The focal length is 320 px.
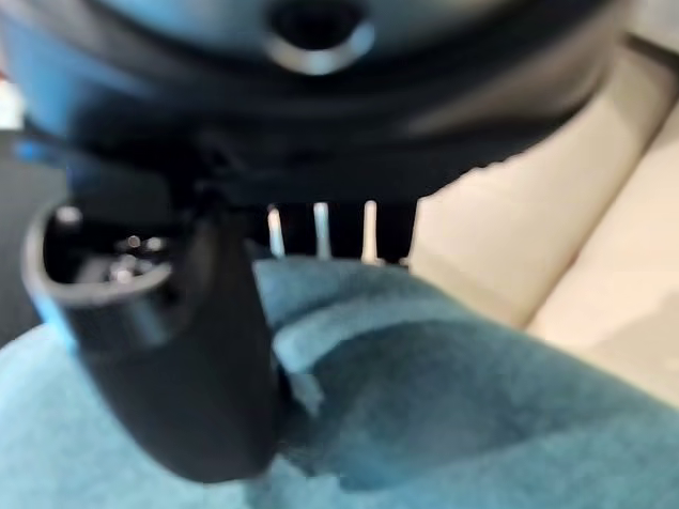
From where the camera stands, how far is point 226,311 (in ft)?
0.20

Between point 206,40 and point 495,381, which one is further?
point 495,381

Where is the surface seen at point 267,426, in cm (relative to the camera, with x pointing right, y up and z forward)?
(-1.8, -4.4, 8.0)

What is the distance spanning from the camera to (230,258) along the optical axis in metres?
0.06

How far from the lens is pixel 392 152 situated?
0.177 ft

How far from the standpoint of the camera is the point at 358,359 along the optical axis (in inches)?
3.57

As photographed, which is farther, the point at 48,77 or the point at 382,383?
the point at 382,383

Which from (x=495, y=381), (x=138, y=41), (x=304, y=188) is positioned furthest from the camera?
(x=495, y=381)

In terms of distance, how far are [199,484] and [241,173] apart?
80 mm

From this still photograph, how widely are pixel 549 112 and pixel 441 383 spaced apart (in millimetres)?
66

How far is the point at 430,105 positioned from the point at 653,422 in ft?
0.32

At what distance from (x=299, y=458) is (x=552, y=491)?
0.06 meters

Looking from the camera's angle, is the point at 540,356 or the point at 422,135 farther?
the point at 540,356

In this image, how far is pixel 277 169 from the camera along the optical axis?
0.06 metres

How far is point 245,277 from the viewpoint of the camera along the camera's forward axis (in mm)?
67

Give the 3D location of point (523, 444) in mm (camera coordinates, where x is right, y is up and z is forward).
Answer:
(45, -46, 77)

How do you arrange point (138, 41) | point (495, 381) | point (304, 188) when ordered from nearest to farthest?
point (138, 41) → point (304, 188) → point (495, 381)

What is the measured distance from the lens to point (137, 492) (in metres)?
0.09

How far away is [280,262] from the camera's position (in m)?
0.11

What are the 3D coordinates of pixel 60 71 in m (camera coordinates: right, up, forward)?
(-0.035, 0.023, 0.041)

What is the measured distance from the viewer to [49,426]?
98mm

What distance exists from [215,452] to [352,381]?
3.7 centimetres

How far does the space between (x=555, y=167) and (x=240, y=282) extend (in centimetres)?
37.0
